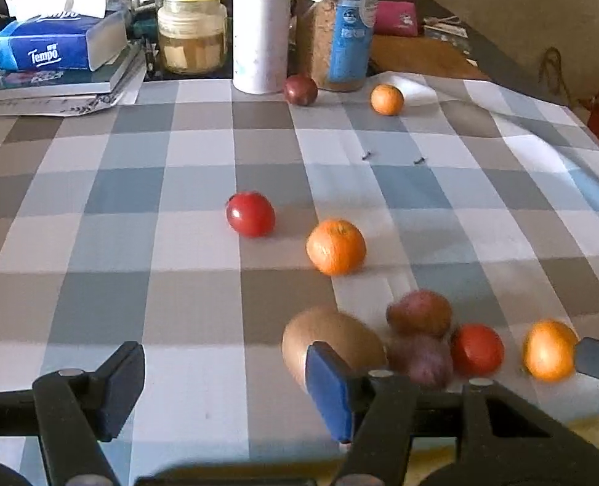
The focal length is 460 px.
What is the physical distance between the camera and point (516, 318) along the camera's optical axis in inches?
12.66

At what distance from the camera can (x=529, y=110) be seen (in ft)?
1.96

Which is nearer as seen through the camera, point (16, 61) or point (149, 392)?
point (149, 392)

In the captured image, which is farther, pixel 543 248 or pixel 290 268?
pixel 543 248

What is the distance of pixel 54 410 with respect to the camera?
0.07m

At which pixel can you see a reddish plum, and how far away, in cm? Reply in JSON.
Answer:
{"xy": [418, 314], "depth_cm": 27.9}

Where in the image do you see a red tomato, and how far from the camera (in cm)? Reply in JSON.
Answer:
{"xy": [477, 348], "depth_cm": 26.7}

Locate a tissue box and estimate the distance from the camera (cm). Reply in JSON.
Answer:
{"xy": [60, 40], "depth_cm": 48.1}

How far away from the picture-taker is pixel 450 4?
1.57 metres

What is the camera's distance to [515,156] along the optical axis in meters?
0.50

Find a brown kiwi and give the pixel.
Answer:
(331, 342)

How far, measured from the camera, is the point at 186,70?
0.55 metres

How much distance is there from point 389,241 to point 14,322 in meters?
0.29

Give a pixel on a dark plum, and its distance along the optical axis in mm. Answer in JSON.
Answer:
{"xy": [300, 90], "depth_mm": 495}

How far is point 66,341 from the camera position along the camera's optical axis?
0.27 m

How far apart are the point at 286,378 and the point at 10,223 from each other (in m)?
0.27

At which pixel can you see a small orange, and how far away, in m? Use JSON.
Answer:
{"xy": [386, 99], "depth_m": 0.505}

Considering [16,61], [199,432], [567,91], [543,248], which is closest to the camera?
[199,432]

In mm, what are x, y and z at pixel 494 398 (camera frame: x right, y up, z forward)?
(44, -34, 91)

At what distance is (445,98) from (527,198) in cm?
18.6

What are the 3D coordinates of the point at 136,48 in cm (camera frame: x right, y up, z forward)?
(-23.0, 28.9, 60.1)

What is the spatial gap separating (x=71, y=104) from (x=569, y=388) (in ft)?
1.88

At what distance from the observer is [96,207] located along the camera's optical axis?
361 millimetres
